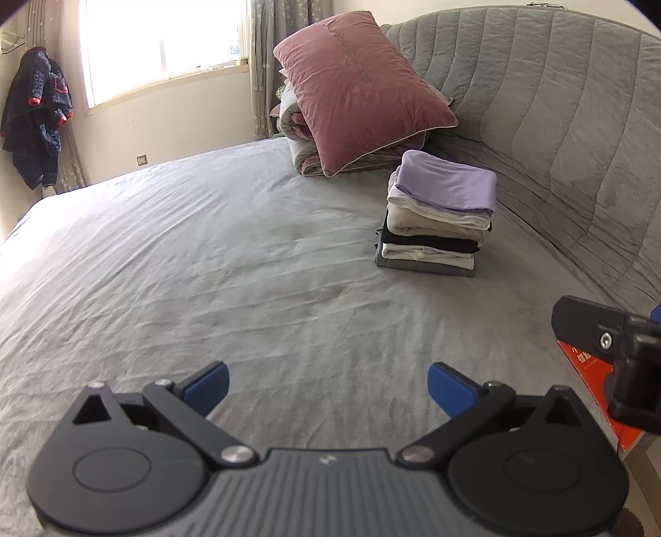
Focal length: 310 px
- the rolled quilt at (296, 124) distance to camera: 90.5 cm
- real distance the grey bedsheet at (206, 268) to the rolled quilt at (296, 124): 60.7 cm
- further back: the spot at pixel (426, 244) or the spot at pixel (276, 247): the spot at pixel (276, 247)
